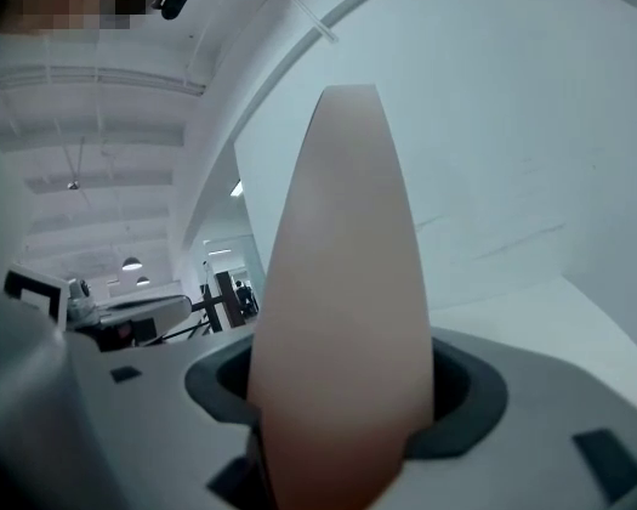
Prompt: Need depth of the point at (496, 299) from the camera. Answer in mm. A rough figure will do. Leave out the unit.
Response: 396

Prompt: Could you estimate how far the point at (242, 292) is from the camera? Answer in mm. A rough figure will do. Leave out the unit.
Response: 5356

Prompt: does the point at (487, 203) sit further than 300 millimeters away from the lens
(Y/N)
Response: Y.

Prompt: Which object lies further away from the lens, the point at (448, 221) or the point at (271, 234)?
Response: point at (271, 234)

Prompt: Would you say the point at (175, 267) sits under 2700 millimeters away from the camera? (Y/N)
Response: N.

